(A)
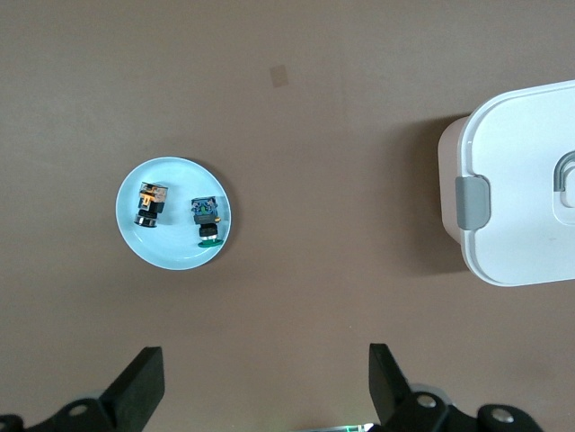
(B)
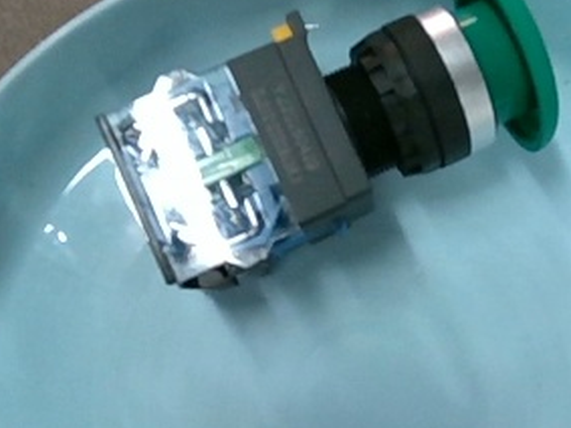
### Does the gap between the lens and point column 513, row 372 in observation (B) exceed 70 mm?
Yes.

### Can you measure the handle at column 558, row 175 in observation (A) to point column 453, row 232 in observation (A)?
Roughly 153 mm.

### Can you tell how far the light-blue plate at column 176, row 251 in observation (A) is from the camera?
Roughly 585 mm.

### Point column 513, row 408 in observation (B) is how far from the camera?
Roughly 159 mm.

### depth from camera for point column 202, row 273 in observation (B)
Roughly 142 mm.

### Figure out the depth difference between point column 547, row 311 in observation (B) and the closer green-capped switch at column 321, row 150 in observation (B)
Roughly 21 mm.

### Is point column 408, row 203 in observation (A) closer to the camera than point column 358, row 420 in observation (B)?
No.

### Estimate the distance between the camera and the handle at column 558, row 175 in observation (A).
Roughly 400 mm.

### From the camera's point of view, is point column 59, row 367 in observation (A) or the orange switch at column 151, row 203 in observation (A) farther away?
Point column 59, row 367 in observation (A).

